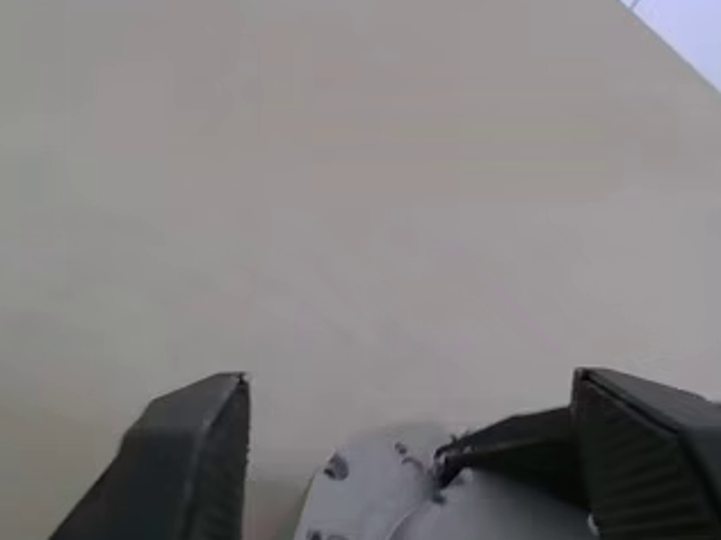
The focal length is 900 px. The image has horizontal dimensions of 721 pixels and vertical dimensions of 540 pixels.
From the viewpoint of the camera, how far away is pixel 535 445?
0.616 ft

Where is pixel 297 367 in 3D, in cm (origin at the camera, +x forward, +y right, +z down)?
(23.7, -1.7, 2.6)

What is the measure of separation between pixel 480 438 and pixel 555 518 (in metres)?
0.02

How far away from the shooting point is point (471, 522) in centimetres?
18.4

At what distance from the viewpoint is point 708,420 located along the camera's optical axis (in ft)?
0.26

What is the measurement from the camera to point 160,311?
22.6cm

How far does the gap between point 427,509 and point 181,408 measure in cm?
10.7

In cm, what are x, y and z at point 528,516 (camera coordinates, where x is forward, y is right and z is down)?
(19.2, 3.6, 5.3)

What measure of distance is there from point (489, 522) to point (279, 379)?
0.07m

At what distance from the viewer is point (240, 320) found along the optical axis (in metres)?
0.24

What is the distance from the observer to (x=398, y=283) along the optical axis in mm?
294

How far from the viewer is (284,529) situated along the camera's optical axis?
185 millimetres

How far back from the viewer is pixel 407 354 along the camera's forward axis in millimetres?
266

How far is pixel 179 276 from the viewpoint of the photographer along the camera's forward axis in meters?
0.24

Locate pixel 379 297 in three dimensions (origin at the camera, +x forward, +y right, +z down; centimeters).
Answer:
(28.3, 0.6, 0.9)
